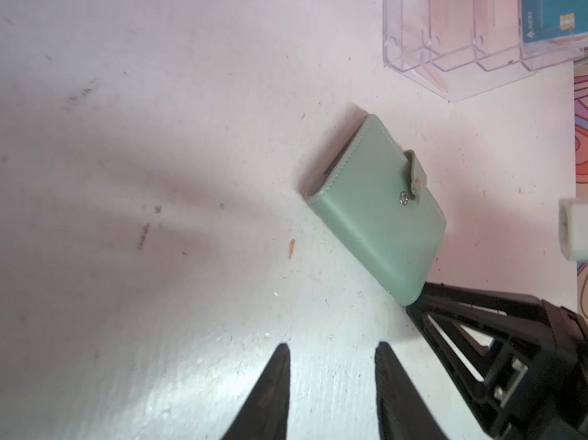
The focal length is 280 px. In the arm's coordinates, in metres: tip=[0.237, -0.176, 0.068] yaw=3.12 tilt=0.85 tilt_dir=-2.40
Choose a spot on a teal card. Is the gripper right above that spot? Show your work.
Teal card: at (568, 0)
Spot straight below the gripper: (256, 320)
Offset right in the image ~ 0.182 m
Offset up in the image ~ 0.191 m
Image right, in the arm's axes = (cos(yaw), sin(yaw)) = (cos(3.12), sin(3.12)) = (-1.000, 0.022)
Image up, in the arm's axes = (-sin(yaw), cos(yaw)) = (-0.022, -1.000)
Move = offset right * image right + offset up * image up = 0.182 * (-1.000, 0.022) + 0.191 * (-0.022, -1.000) = (-0.186, -0.187) m
New position = tip + move = (0.237, -0.176) + (-0.186, -0.187) = (0.051, -0.363) m
Distance to move = sqrt((-0.186)**2 + (-0.187)**2) = 0.264 m
Lined up (within 0.02 m)? 0.264 >= 0.02, so no
